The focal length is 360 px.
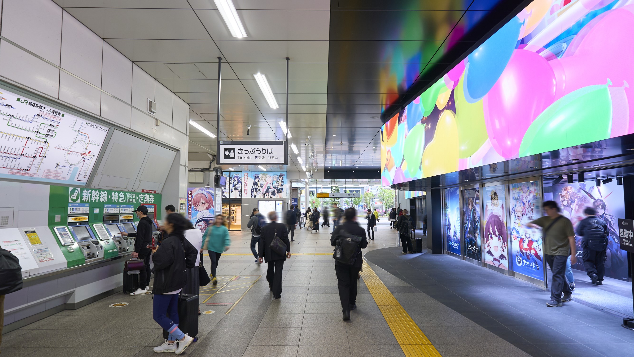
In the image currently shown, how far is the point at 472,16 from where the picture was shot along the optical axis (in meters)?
4.91

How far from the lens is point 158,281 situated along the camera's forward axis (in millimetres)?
3763

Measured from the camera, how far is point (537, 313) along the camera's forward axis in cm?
487

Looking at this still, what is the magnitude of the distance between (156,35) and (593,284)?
8.81 meters

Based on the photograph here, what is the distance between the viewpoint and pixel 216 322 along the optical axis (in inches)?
185

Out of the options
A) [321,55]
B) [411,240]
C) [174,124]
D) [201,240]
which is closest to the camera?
[201,240]

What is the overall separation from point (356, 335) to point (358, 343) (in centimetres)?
24

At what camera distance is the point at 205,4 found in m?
4.77

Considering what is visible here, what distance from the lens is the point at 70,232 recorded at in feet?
17.9

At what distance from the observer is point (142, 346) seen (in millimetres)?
3941

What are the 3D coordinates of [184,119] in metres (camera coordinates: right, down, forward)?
(-3.13, -1.39, 8.72)

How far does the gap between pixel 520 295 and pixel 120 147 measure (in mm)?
7306

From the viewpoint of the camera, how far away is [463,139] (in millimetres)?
5695

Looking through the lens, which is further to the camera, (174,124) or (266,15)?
(174,124)

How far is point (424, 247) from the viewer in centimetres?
1205

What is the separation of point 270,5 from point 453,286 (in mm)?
5558

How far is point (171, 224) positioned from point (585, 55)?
444 cm

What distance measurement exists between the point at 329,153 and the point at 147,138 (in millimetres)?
10010

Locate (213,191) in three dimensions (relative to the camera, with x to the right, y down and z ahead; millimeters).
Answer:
(-4473, 567, 15938)

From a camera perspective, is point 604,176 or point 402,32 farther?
point 604,176

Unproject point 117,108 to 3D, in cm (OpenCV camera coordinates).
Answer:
(-335, -118, 624)

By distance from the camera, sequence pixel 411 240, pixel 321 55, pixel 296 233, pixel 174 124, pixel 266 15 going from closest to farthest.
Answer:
pixel 266 15
pixel 321 55
pixel 174 124
pixel 411 240
pixel 296 233

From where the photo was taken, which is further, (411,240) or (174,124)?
(411,240)
